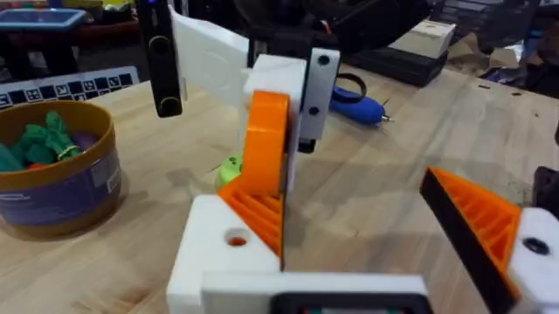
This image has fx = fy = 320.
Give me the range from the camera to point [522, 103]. Roughly 0.721 meters.
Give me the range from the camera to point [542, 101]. Roughly 0.741 meters.
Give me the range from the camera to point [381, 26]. Roughly 0.293 meters.
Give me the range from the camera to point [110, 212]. Roughly 0.376 meters.
